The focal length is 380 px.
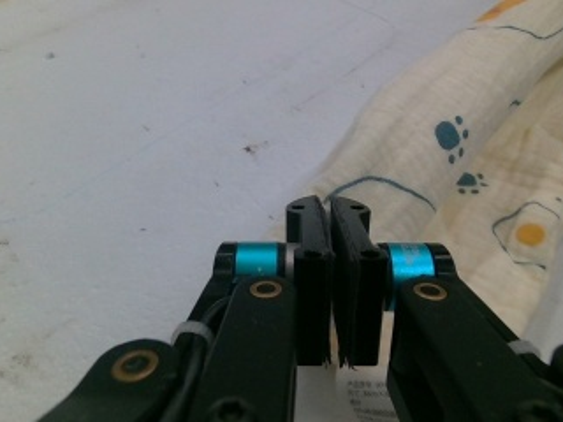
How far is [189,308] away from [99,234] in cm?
5.4

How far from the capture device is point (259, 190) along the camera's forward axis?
18.0cm

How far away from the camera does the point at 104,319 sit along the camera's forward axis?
0.463 feet

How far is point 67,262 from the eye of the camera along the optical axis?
0.155 metres

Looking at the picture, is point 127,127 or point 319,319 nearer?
point 319,319

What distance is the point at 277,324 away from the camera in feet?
0.203

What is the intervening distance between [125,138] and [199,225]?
0.234ft

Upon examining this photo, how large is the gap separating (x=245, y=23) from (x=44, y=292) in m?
0.219

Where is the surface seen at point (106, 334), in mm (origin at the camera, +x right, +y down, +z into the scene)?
(-63, 45, 138)

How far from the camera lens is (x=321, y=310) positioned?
80mm

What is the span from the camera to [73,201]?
0.174 meters

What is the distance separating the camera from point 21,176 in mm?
182

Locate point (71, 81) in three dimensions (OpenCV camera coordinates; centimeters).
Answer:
(-12.5, -7.7, 22.8)

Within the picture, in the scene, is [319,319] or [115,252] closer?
[319,319]

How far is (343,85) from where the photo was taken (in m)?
0.232

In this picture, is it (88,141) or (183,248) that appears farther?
(88,141)

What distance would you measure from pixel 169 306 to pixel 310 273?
0.084 meters
